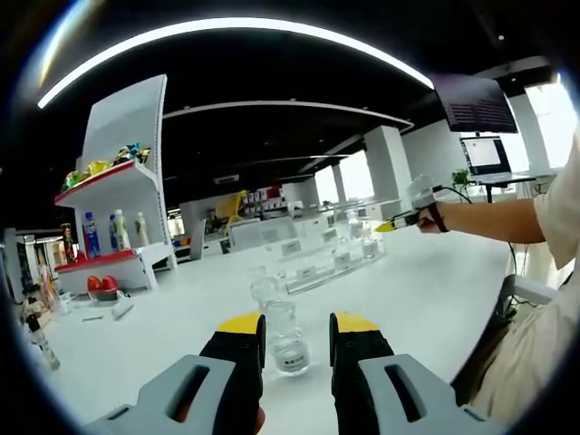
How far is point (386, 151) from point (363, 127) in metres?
0.86

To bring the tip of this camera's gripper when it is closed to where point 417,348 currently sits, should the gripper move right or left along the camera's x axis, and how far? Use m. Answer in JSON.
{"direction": "right", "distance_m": 0.150}

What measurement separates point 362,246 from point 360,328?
0.48 meters

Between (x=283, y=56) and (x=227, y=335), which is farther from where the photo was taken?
(x=283, y=56)

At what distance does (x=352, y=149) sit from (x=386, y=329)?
5.71 metres

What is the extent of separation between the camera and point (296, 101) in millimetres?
2750

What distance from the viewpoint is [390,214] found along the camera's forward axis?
4.25 metres

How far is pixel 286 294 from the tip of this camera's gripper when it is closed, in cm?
32.4

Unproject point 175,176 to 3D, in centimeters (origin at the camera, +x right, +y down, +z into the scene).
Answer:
(-334.4, -122.7, 446.2)

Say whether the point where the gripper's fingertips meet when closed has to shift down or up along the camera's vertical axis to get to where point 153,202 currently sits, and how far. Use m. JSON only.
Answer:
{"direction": "up", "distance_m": 0.148}

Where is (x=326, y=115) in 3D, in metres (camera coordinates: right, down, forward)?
(0.634, -2.173, 3.518)

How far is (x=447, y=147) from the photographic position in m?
3.48

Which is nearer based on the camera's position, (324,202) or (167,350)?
(167,350)

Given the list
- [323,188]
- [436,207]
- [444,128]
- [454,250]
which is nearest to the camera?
[436,207]

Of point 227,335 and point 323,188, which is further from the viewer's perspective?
point 323,188

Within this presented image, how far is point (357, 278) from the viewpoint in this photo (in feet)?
1.41

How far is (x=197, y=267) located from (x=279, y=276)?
64.1 centimetres

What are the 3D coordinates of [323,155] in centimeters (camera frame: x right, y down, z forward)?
(79.9, -192.6, 542.0)

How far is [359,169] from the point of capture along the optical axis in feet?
17.13

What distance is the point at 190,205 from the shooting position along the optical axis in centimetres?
525.9

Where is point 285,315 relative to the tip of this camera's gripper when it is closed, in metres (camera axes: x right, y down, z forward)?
(-0.008, 0.048, 0.058)

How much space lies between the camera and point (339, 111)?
3.40 metres

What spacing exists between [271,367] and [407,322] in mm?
201

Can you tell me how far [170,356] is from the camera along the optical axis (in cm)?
20.1

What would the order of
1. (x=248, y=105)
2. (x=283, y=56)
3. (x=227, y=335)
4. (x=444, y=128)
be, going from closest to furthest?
(x=227, y=335), (x=283, y=56), (x=248, y=105), (x=444, y=128)

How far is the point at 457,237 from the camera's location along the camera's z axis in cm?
48.2

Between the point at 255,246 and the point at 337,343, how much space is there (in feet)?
4.11
